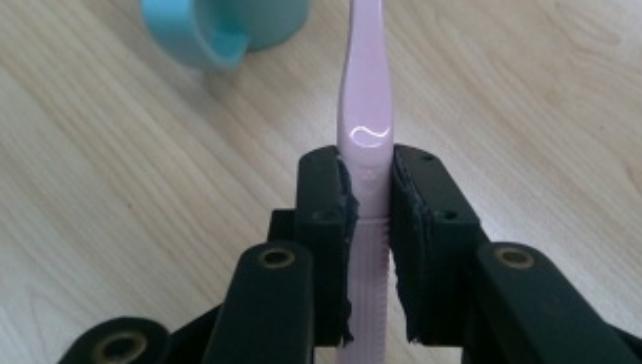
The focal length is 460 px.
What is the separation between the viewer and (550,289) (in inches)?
2.47

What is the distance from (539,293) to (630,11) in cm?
23.3

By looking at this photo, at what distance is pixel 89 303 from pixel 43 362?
0.099 feet

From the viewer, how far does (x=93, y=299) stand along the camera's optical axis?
0.683 ft

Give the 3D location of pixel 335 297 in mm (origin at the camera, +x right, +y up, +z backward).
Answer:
(2, -19, -76)

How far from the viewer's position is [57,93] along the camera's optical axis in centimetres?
23.2

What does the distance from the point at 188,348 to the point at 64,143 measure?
0.654ft

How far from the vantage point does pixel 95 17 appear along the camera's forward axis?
0.24m

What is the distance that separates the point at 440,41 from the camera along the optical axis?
228mm

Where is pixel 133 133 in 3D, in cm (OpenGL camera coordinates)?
(-9.2, 2.4, -22.5)

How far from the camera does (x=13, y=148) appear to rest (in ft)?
0.74

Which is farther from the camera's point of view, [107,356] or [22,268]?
[22,268]

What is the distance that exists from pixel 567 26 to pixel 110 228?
24.6 centimetres

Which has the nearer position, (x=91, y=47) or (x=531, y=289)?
(x=531, y=289)

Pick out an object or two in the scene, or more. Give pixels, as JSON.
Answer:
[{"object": "toothbrush", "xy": [364, 104]}]

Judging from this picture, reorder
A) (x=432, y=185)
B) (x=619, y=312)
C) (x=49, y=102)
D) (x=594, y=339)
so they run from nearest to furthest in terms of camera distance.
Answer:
(x=594, y=339) → (x=432, y=185) → (x=619, y=312) → (x=49, y=102)

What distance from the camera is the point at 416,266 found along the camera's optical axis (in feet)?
0.26

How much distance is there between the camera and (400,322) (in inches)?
7.86
